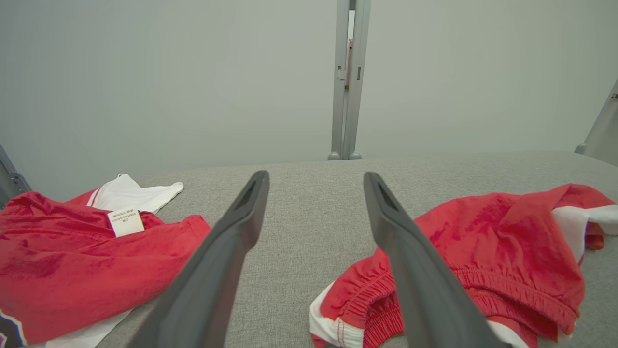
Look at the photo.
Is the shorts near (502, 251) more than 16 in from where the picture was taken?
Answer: no
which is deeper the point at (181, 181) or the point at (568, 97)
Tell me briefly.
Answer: The point at (568, 97) is more distant.
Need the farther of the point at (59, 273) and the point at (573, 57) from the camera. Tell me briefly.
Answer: Farther: the point at (573, 57)
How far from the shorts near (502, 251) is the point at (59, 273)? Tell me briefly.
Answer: Somewhere around 14.8 in.
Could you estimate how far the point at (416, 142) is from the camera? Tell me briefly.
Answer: Looks like 30.0 in.
